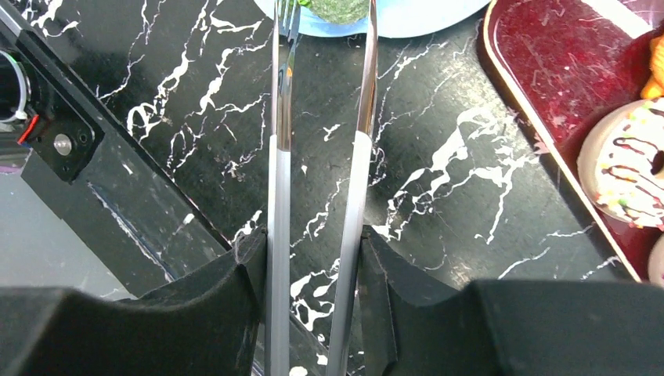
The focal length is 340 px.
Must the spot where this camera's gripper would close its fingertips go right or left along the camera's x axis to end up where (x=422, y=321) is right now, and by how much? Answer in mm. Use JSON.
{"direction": "right", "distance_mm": 20}

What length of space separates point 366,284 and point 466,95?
0.17m

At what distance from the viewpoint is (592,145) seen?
0.19m

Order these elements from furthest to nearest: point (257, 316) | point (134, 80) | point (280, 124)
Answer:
point (134, 80), point (280, 124), point (257, 316)

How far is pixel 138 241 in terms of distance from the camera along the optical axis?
319mm

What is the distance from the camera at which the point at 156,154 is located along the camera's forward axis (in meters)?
0.29

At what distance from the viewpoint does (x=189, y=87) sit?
274 mm

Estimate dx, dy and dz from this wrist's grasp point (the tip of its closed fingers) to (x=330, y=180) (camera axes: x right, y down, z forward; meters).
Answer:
(0.006, -0.026, 0.106)

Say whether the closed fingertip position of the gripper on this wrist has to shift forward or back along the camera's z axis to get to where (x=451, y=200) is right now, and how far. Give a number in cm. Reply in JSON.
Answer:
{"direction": "forward", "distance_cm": 8.4}

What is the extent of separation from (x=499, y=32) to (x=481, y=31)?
0.036 feet

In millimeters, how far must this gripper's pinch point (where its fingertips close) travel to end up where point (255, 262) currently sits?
51

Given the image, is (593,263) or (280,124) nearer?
(280,124)

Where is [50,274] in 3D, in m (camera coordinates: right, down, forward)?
(-0.308, 0.091, 0.366)

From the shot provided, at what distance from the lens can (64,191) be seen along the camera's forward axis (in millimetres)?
336

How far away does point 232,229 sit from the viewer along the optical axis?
0.945 feet

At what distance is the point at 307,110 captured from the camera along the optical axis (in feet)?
0.82

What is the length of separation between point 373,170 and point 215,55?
151 millimetres

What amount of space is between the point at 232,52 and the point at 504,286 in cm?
26.9

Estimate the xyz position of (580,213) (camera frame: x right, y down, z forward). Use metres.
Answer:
(0.157, 0.014, 0.213)

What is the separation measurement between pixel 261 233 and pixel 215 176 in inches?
6.77

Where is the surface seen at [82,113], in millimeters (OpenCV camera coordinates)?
(-229, -72, 308)

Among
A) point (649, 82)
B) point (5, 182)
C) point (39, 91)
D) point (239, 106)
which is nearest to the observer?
point (649, 82)

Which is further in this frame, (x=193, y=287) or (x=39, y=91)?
(x=39, y=91)

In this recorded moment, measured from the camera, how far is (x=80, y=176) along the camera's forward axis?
12.90 inches

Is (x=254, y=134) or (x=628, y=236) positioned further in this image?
(x=254, y=134)

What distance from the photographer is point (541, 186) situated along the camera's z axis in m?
0.22

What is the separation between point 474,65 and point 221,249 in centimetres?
24.3
